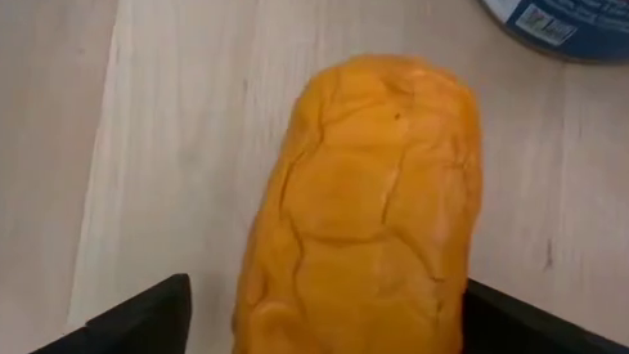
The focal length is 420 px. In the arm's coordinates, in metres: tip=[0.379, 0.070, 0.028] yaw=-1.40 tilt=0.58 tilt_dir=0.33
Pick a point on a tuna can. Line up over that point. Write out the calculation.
Tuna can: at (585, 17)
Spot straight below the gripper: (312, 292)
Gap right in the picture ≈ 0.069 m
Gap up in the picture ≈ 0.066 m
Picture right, in the arm's axes = (cos(yaw), sin(yaw)) = (cos(-1.40), sin(-1.40)) = (0.170, -0.985)
Picture up, in the arm's axes = (-sin(yaw), cos(yaw)) = (0.985, 0.170)
Move = gap right × picture right + gap up × picture up = 0.069 × (0.170, -0.985) + 0.066 × (0.985, 0.170) = (0.077, -0.057) m
New position = tip + move = (0.379, 0.070) + (0.077, -0.057) = (0.456, 0.013) m
Length of the move = √(0.077² + (-0.057)²) = 0.096 m
Lined up already (within 0.02 m)? 0.096 ≥ 0.02, so no
